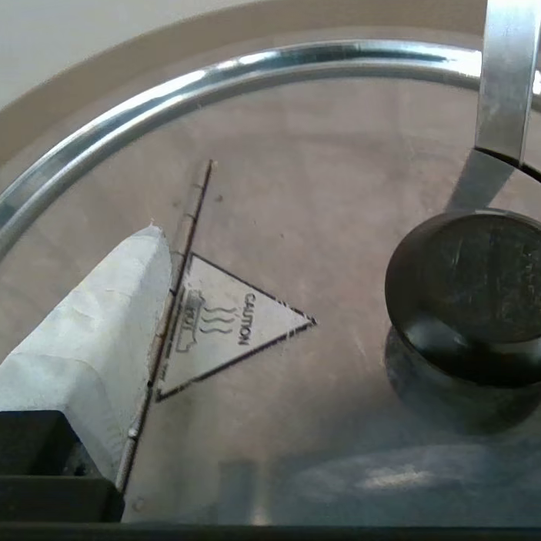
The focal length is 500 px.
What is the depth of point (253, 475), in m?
0.11
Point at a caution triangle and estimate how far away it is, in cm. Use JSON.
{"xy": [224, 325], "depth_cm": 13.3}
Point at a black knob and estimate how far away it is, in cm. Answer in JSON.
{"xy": [491, 292], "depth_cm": 10.4}
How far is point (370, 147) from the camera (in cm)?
16.7
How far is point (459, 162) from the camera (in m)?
0.16
